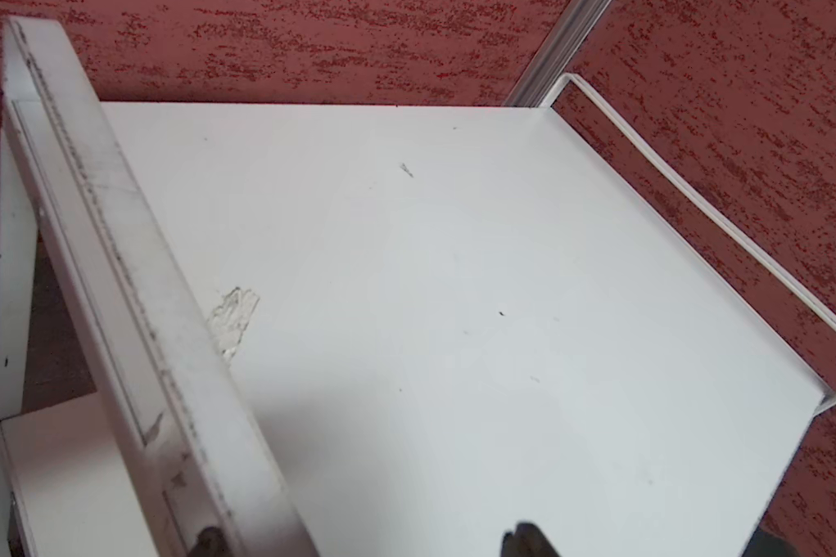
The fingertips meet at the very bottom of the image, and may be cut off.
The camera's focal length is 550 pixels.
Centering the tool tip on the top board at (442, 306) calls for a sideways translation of 0.024 metres right.
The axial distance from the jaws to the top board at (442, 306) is 0.090 metres.
